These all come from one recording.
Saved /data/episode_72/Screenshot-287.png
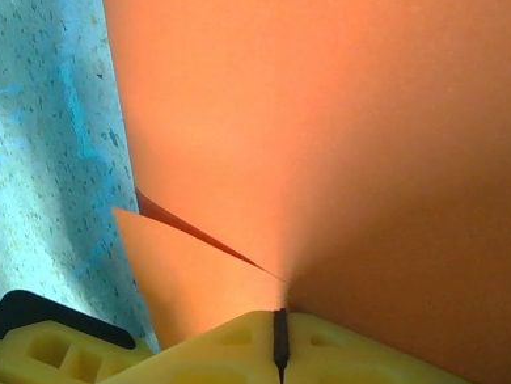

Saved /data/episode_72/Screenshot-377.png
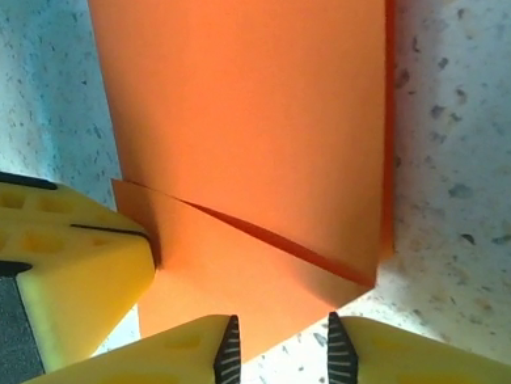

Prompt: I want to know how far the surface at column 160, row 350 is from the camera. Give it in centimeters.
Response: 7.8 cm

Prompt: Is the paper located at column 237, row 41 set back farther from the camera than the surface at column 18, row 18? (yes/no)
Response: no

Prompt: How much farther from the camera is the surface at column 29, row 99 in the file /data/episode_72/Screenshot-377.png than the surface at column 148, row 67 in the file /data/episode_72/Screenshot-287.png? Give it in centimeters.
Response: 9.6 cm

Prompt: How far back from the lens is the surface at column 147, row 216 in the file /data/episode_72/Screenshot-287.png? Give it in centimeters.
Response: 13.0 cm

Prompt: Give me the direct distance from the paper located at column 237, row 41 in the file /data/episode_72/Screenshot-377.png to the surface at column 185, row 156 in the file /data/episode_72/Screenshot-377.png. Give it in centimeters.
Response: 3.7 cm

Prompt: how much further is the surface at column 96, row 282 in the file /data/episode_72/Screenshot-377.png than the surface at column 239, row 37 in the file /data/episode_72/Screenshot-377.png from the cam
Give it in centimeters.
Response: 3.0 cm

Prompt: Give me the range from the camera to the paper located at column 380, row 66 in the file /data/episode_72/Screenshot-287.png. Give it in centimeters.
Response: 6.1 cm

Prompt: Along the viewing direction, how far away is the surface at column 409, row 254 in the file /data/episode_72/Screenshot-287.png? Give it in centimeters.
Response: 6.8 cm

